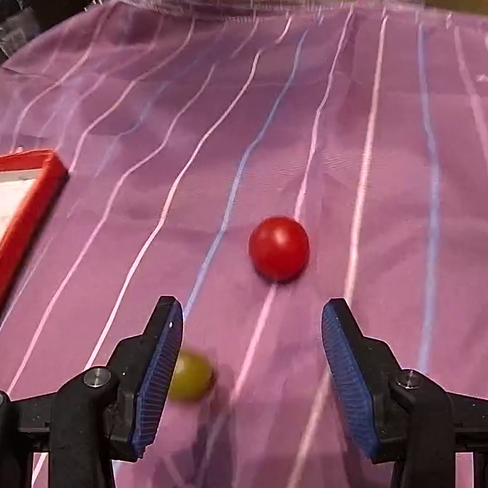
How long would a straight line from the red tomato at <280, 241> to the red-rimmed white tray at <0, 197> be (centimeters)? About 29.2 cm.
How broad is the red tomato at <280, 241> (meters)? I'd put it at 0.031 m.
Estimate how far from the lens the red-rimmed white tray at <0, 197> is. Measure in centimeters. It's about 31.0 cm away.
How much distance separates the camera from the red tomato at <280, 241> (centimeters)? Looks like 18.3 cm.
